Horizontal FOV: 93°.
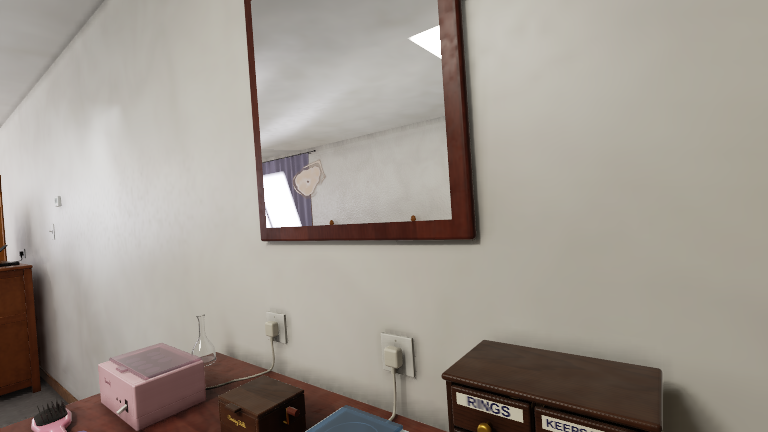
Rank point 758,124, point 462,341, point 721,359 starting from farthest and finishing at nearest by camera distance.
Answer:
point 462,341 > point 721,359 > point 758,124

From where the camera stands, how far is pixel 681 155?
19.61 inches

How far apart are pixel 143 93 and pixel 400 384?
157.4cm

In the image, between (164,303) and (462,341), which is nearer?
(462,341)

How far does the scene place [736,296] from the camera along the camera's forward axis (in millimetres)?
472

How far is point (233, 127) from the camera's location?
1155 millimetres

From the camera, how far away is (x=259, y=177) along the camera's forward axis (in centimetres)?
105.1

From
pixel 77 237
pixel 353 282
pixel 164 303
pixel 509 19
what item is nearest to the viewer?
pixel 509 19

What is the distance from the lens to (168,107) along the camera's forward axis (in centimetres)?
142.1

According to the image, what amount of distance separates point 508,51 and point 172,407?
101.9 cm

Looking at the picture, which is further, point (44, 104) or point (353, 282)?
point (44, 104)

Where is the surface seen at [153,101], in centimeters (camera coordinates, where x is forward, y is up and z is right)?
(150.1, 46.9, -94.4)

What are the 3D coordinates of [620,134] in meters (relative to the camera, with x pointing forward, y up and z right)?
(0.539, 0.120, 0.348)

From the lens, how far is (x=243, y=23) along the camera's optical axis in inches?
43.12

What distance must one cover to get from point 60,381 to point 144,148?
2322mm

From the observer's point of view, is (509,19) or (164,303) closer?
(509,19)

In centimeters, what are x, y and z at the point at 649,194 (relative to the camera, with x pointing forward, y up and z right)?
(52.2, 3.1, 37.8)

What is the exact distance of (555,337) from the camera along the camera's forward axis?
0.607m

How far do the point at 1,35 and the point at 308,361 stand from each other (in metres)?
2.585

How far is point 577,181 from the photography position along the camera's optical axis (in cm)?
57.6

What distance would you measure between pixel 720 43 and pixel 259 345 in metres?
1.216

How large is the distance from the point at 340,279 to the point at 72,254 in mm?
2373

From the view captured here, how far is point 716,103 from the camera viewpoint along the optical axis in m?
0.474
